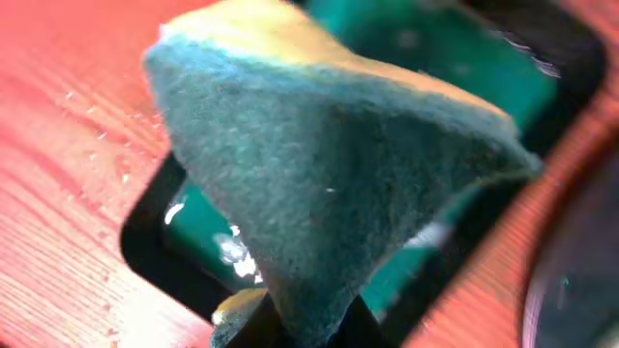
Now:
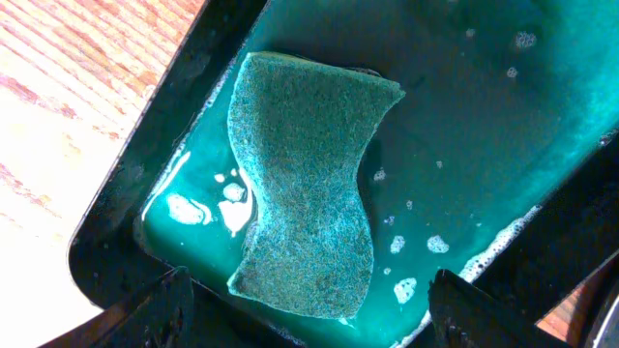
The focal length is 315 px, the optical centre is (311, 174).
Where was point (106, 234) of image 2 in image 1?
[143, 224]
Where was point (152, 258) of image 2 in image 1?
[172, 250]
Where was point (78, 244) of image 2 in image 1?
[126, 225]
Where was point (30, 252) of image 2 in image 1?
[80, 248]
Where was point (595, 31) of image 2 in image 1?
[479, 80]
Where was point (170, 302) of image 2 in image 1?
on the gripper
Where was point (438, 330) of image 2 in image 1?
on the gripper
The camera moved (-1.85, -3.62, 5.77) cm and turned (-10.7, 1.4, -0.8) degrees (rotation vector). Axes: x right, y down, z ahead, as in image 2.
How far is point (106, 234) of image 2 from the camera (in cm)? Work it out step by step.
In image 1: (143, 224)
Lens distortion: small
With the camera's turn undone = (143, 224) rotated by (10.7, -1.4, 0.8) degrees = (135, 163)
Disparity in y = 163 - 234 = -71 px
Pixels from centre = 163 - 174 = -11 px
Depth = (focal length × move down - pixels from centre × move ahead) / disparity = (315 × (-3.62) - (-11) × 5.77) / (-71) = (-1140.3 - (-63.47)) / (-71) = -1076.83 / (-71) = 15.2 cm
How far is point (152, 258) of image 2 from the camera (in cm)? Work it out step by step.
In image 1: (172, 250)
Lens distortion: small
With the camera's turn undone = (172, 250) rotated by (10.7, -1.4, 0.8) degrees = (166, 188)
Disparity in y = 188 - 258 = -70 px
Pixels from centre = 188 - 174 = 14 px
Depth = (focal length × move down - pixels from centre × move ahead) / disparity = (315 × (-3.62) - 14 × 5.77) / (-70) = (-1140.3 - 80.78) / (-70) = -1221.08 / (-70) = 17.4 cm
